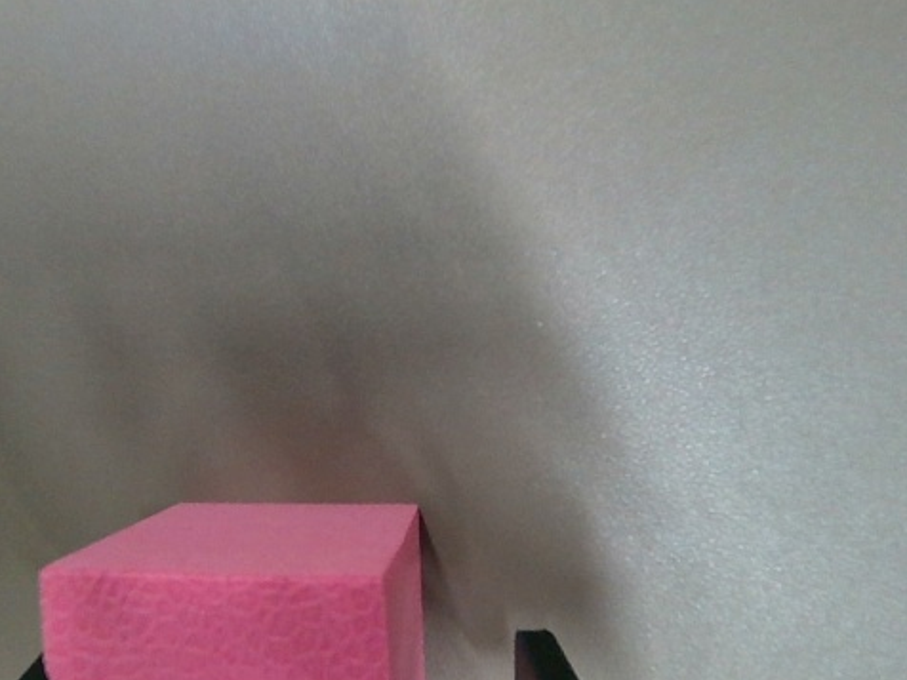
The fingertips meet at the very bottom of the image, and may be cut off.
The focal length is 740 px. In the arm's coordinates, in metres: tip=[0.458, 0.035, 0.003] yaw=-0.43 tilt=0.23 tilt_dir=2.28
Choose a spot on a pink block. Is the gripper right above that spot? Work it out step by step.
Pink block: at (233, 644)
Spot straight below the gripper: (306, 648)
Gap right in the picture ≈ 0.001 m
Gap up in the picture ≈ 0.019 m
Picture right, in the arm's axes = (cos(yaw), sin(yaw)) = (cos(-0.43), sin(-0.43)) = (0.909, -0.417)
Picture up, in the arm's axes = (-sin(yaw), cos(yaw)) = (0.417, 0.909)
Move = gap right · picture right + gap up · picture up = 0.001 · (0.909, -0.417) + 0.019 · (0.417, 0.909) = (0.009, 0.017) m
New position = tip + move = (0.458, 0.035) + (0.009, 0.017) = (0.467, 0.052) m
Distance to move = √(0.009² + 0.017²) = 0.019 m
Lined up (within 0.02 m)? 0.019 < 0.02, so yes
